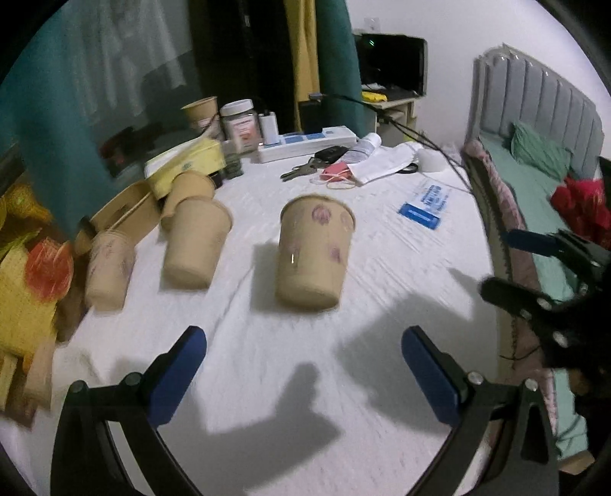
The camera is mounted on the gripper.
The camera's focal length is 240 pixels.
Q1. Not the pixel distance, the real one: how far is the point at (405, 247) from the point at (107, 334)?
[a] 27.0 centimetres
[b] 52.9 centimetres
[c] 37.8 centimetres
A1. c

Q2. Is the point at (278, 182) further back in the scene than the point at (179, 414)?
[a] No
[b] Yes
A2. b

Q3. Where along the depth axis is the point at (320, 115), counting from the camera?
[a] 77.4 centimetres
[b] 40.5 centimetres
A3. b

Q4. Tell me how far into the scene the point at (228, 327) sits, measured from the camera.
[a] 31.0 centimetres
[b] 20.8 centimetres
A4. b

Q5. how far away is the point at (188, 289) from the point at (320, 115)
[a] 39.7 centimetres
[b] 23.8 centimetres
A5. a

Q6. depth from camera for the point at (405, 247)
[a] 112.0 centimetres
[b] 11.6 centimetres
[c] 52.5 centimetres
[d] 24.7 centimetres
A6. d

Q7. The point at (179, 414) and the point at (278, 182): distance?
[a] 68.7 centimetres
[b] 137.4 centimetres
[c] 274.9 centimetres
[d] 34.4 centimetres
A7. d

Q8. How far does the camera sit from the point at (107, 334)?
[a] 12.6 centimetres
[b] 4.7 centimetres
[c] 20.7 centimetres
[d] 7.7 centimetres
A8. c

